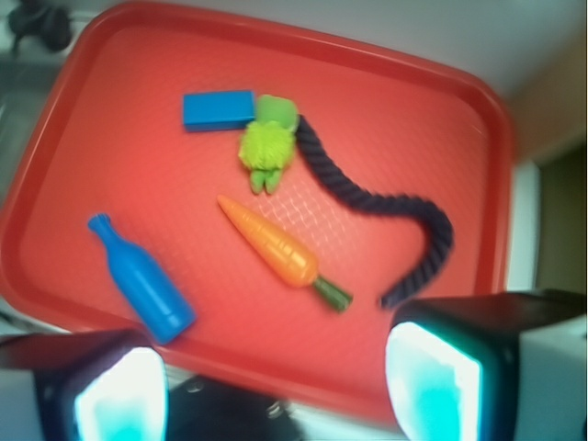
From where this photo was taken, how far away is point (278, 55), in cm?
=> 27.4 centimeters
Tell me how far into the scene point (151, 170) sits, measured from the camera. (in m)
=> 0.251 meters
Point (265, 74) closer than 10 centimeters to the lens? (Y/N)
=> N
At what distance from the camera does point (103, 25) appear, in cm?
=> 27.3 centimeters
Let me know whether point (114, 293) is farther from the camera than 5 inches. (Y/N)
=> Y
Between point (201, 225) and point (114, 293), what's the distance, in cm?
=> 8.8 centimeters
